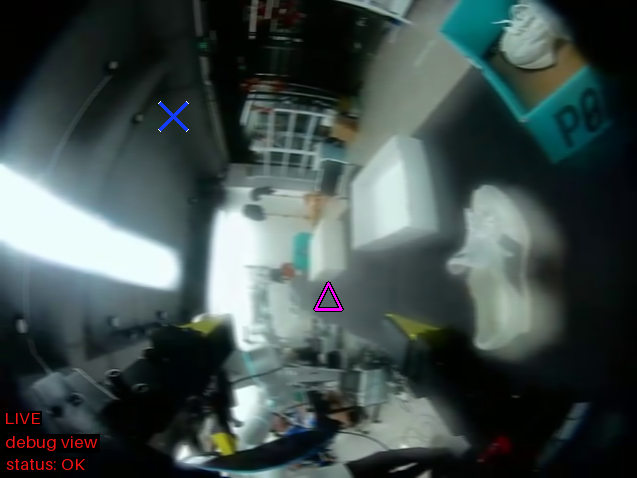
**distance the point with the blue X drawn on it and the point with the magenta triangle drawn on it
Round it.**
Around 3.5m.

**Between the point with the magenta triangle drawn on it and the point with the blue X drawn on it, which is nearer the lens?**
The point with the magenta triangle drawn on it.

